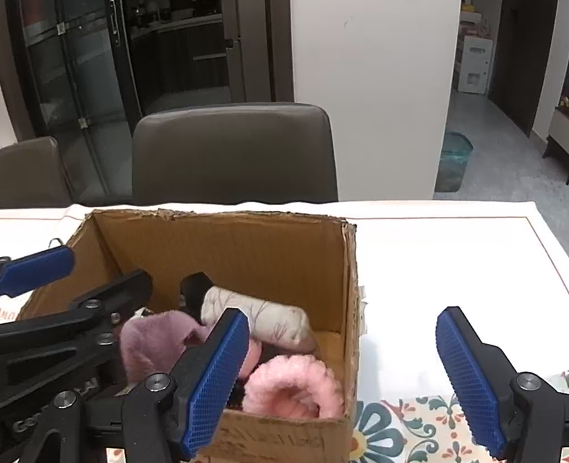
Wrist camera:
depth at the spot at pixel 484,87 = 109.6 in
the table at 448,250 depth value = 16.0 in
est. distance the table at 448,250 to the spot at pixel 176,47 = 131.2 in
the spot at pixel 442,326 distance to camera = 4.1 in
the purple fluffy cloth at 151,339 distance from lens = 8.7 in
far object the spot at pixel 176,47 vs the open cardboard box at 246,239 = the spot at pixel 176,47
the spot at pixel 308,169 distance from lens = 21.5 in
the spot at pixel 500,211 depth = 17.6 in
